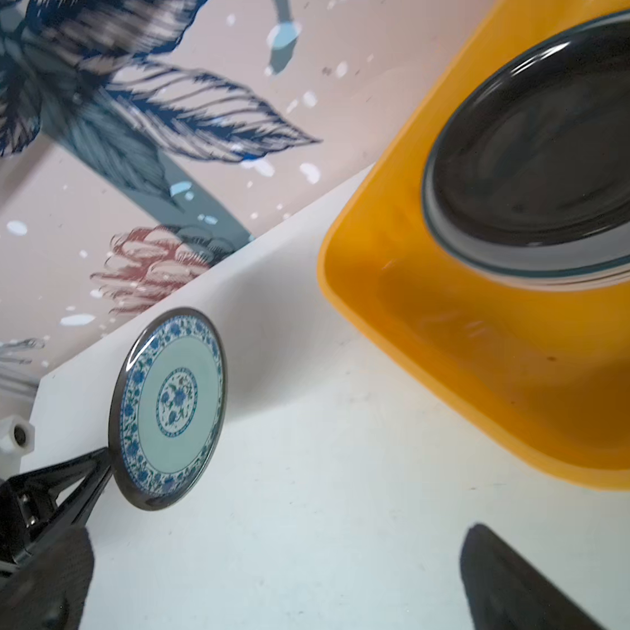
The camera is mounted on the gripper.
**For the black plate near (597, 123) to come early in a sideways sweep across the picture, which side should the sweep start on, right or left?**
right

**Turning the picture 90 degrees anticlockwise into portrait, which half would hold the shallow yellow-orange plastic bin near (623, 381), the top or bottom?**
top

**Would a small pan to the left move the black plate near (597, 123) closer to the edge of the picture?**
yes

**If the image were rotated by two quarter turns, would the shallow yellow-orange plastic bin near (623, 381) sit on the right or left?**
left

